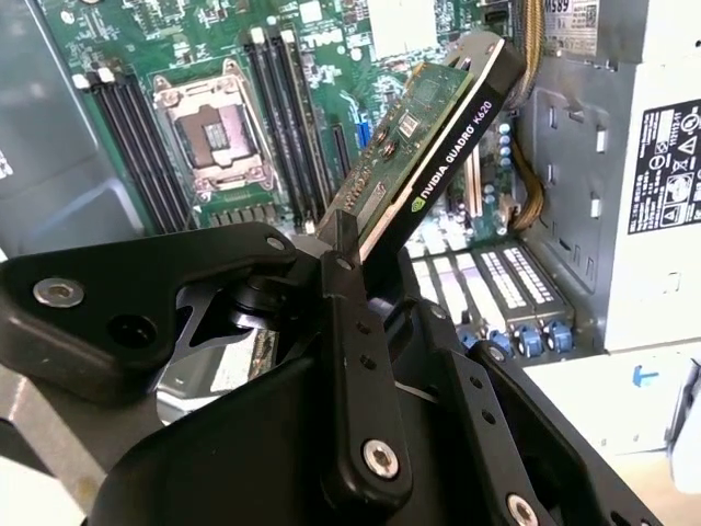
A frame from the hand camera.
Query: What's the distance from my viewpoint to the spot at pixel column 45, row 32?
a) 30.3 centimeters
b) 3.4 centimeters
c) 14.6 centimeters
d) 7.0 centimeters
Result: a) 30.3 centimeters
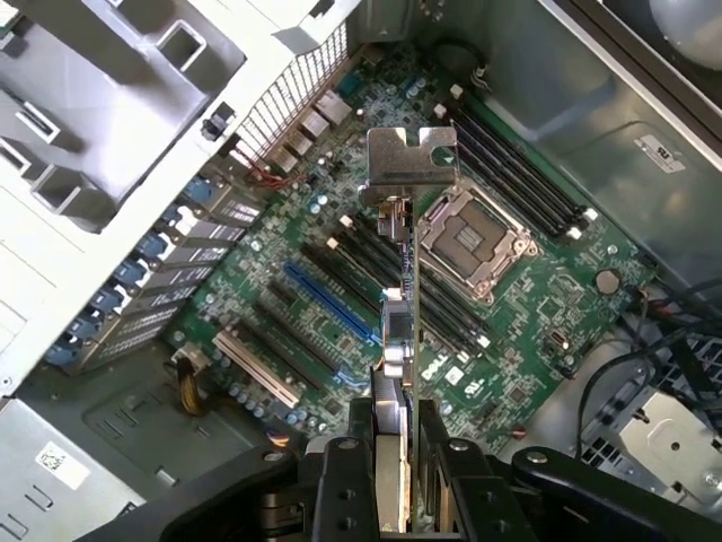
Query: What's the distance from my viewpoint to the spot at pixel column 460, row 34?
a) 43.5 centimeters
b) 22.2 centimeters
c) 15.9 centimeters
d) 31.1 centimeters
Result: d) 31.1 centimeters
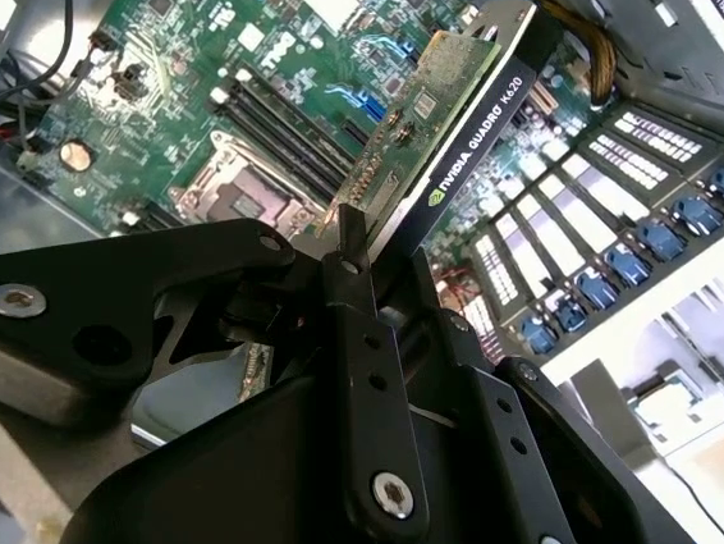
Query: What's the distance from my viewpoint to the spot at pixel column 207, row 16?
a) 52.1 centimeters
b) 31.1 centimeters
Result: b) 31.1 centimeters
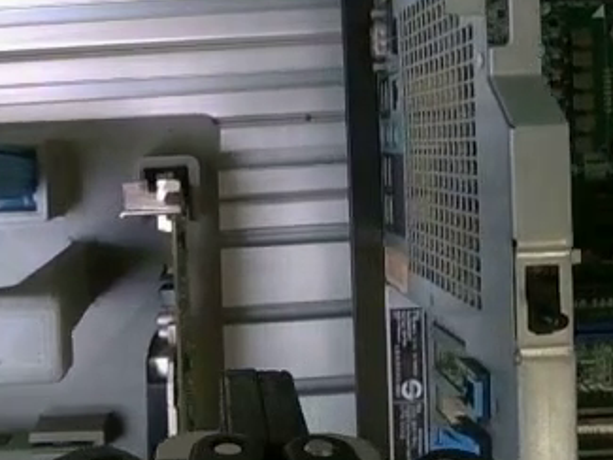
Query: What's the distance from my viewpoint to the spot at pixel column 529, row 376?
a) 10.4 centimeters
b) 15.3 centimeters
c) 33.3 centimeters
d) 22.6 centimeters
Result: d) 22.6 centimeters
